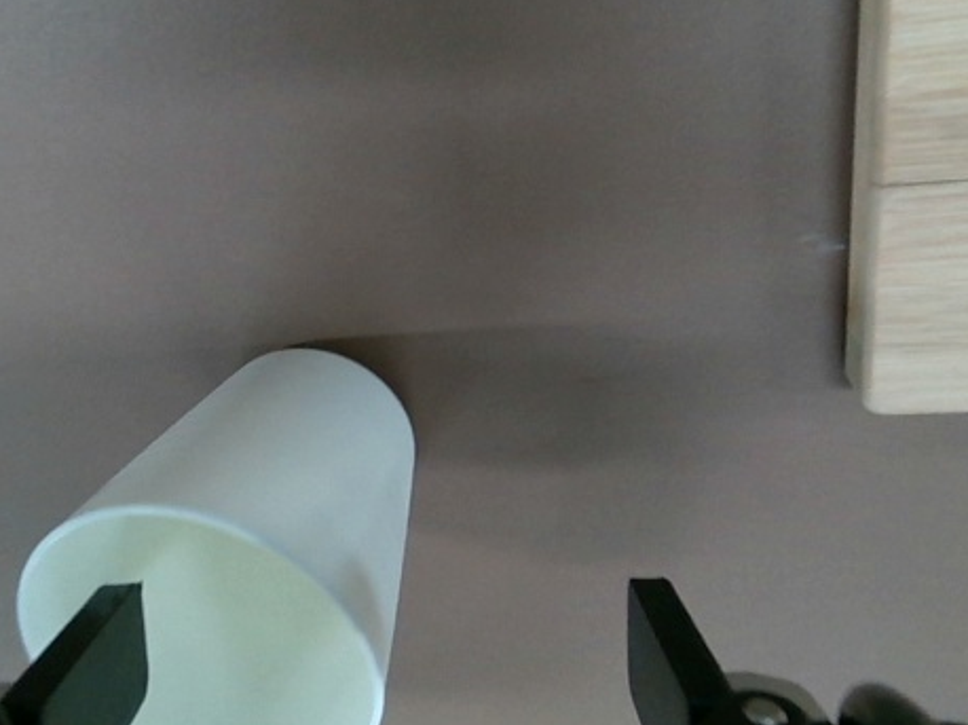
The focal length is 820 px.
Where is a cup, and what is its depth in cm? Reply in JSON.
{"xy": [258, 518], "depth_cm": 14.9}
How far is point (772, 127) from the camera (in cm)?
17.8
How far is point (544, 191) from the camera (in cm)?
19.2
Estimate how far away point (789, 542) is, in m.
0.221
